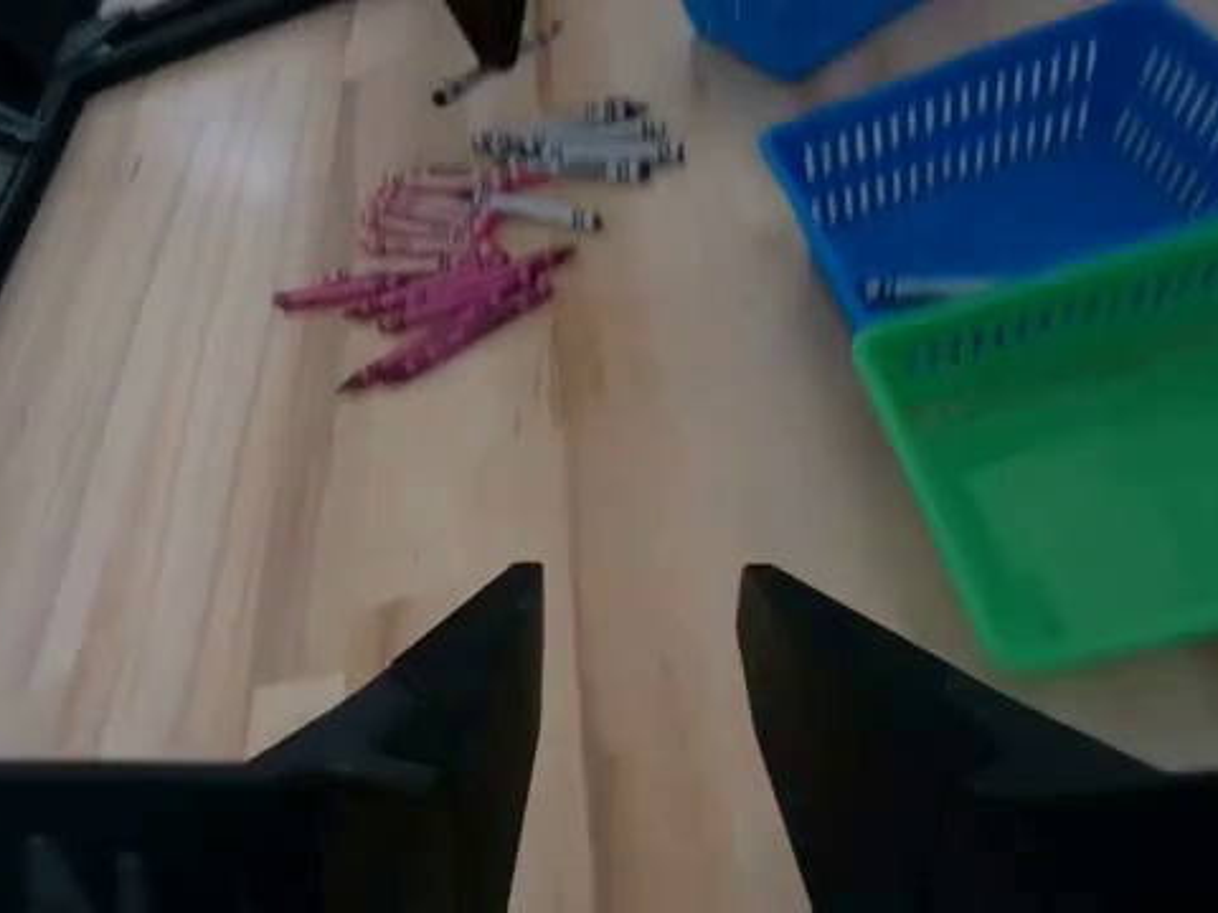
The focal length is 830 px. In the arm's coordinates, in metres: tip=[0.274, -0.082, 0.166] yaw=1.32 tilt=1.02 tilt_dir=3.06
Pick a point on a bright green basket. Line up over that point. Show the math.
Bright green basket: pixel (1130, 404)
Spot straight below the gripper: (763, 865)
Error right in the image ≈ 0.145 m
Error up in the image ≈ 0.133 m
Image right, in the arm's axes = (cos(yaw), sin(yaw)) = (cos(1.32), sin(1.32)) = (0.248, 0.969)
Image up, in the arm's axes = (-sin(yaw), cos(yaw)) = (-0.969, 0.248)
Move = error right × image right + error up × image up = 0.145 × (0.248, 0.969) + 0.133 × (-0.969, 0.248) = (-0.093, 0.173) m
New position = tip + move = (0.274, -0.082) + (-0.093, 0.173) = (0.181, 0.091) m
Length of the move = √((-0.093)² + 0.173²) = 0.196 m
Lined up already (within 0.02 m)? 0.196 ≥ 0.02, so no
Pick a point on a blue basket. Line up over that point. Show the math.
Blue basket: pixel (1102, 130)
Spot straight below the gripper: (763, 865)
Error right in the image ≈ 0.177 m
Error up in the image ≈ 0.257 m
Image right, in the arm's axes = (cos(yaw), sin(yaw)) = (cos(1.32), sin(1.32)) = (0.248, 0.969)
Image up, in the arm's axes = (-sin(yaw), cos(yaw)) = (-0.969, 0.248)
Move = error right × image right + error up × image up = 0.177 × (0.248, 0.969) + 0.257 × (-0.969, 0.248) = (-0.205, 0.235) m
New position = tip + move = (0.274, -0.082) + (-0.205, 0.235) = (0.069, 0.153) m
Length of the move = √((-0.205)² + 0.235²) = 0.312 m
Lined up already (within 0.02 m)? 0.312 ≥ 0.02, so no
